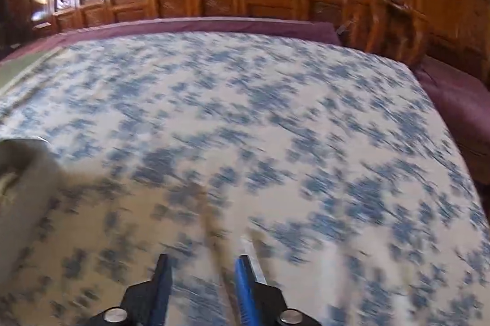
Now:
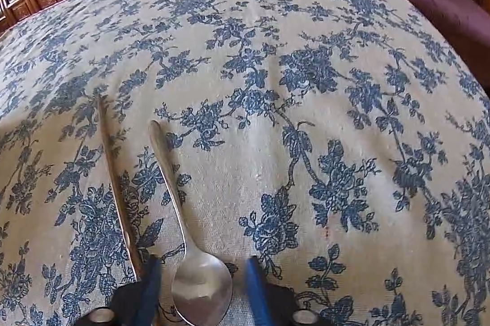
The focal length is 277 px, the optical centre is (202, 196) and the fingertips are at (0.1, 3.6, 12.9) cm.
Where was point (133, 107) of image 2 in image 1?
[232, 210]
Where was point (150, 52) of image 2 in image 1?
[236, 147]
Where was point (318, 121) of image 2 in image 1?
[369, 252]
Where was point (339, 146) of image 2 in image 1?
[380, 273]
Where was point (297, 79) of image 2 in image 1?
[358, 211]
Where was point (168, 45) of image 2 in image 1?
[253, 145]
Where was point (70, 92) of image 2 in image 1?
[158, 166]
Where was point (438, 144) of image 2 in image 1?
[444, 273]
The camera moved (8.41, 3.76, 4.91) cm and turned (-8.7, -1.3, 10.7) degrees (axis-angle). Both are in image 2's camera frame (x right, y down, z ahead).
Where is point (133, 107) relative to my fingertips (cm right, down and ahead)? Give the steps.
Same point in image 1: (232, 210)
Lens distortion: small
Corrected for the turn = (232, 210) rotated by (8.7, 1.3, -10.7) degrees = (237, 162)
Disparity in x = 237 - 133 = 104 px
Pixels from centre = 237 - 202 = 35 px
Depth = (focal length * move right - pixels from centre * move ahead) / disparity = (277 * 8.41 - 35 * 4.91) / 104 = (2329.57 - 171.85) / 104 = 2157.72 / 104 = 20.7 cm
Right of the camera ~ -5.5 cm
Down from the camera ~ -7.1 cm
From the fingertips = (right, down, depth) - fingertips = (-5.5, -7.1, 20.7) - (0.1, 3.6, 12.9) = (-5.6, -10.7, 7.8) cm
If I closed now, would that point be between the fingertips? no
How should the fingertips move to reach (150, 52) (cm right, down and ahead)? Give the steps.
Same point in image 1: (236, 147)
Lens distortion: too large to triangulate
Depth ~ 24.9 cm
Right of the camera ~ -5.3 cm
Down from the camera ~ -14.6 cm
From the fingertips = (right, down, depth) - fingertips = (-5.3, -14.6, 24.9) - (0.1, 3.6, 12.9) = (-5.4, -18.2, 12.0) cm
If I closed now, would that point be between the fingertips? no
